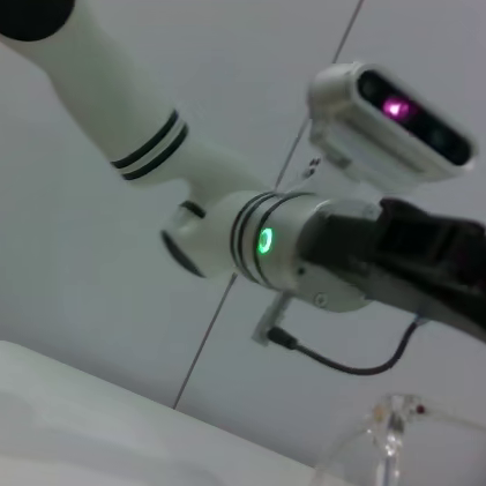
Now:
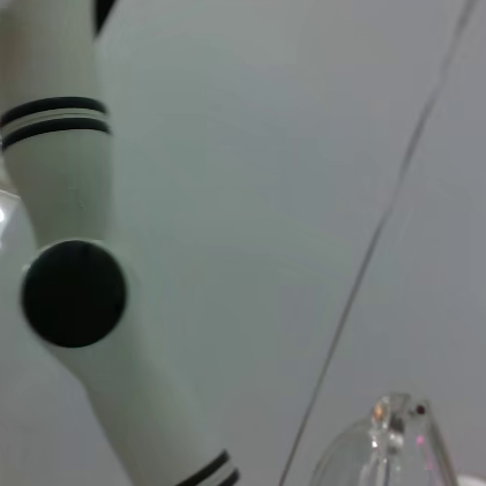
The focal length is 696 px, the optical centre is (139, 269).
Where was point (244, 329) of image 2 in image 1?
[246, 33]
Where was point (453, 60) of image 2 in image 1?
out of view
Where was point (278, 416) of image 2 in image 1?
[275, 122]
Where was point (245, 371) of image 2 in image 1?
[245, 77]
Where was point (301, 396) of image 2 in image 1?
[299, 102]
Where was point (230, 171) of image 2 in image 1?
out of view
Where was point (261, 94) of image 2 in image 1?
out of view
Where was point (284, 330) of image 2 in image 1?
[288, 33]
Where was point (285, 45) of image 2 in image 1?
out of view
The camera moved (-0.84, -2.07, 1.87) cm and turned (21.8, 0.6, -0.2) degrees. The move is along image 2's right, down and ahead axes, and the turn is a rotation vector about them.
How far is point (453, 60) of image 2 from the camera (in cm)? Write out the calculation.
Match in image 1: out of view, so can't triangulate
Depth by eye ≈ 76.9 cm
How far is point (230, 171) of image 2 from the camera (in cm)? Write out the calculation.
Match in image 1: out of view, so can't triangulate
Depth by eye ≈ 75.0 cm
